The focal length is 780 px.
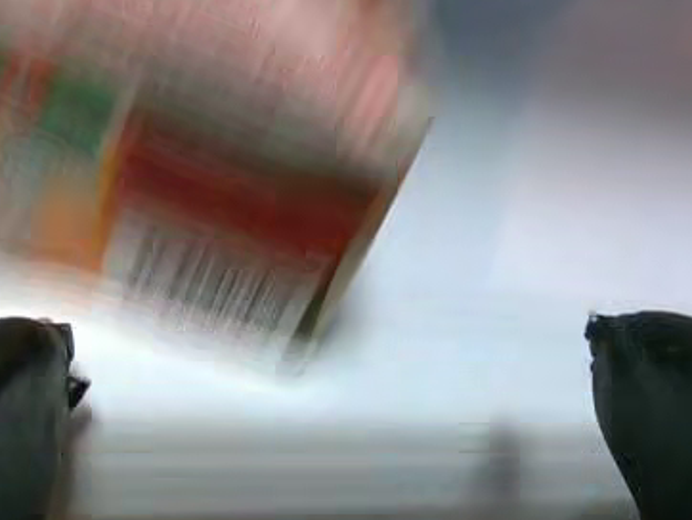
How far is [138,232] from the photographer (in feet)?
0.40

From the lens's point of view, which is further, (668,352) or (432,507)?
(432,507)

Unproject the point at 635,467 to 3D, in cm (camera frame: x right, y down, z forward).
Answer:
(3.4, 2.5, 9.5)

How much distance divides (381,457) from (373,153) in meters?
0.06

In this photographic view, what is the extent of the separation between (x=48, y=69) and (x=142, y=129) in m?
0.01

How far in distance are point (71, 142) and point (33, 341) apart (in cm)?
4.0

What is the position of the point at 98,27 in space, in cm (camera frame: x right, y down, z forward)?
(-3.3, -3.1, 9.9)

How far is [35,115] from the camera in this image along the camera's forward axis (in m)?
0.11

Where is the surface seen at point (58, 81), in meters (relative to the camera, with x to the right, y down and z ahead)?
(-0.040, -0.025, 0.105)

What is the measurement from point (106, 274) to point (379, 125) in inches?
2.17

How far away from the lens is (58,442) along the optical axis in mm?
92

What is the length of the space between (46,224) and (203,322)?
0.104 feet

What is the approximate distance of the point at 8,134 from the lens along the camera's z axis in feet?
0.37

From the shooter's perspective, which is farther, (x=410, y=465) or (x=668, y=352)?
(x=410, y=465)

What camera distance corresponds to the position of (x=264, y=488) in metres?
0.13

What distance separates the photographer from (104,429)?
121mm

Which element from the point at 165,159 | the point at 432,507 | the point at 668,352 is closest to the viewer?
the point at 668,352

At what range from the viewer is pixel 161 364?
132 millimetres

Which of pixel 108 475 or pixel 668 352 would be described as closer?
pixel 668 352

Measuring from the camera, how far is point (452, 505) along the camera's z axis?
145 mm

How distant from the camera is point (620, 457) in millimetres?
99

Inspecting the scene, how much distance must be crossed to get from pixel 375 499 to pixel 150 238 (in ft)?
0.20

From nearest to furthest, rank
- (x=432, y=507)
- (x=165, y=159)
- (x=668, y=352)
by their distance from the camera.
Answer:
(x=668, y=352), (x=165, y=159), (x=432, y=507)
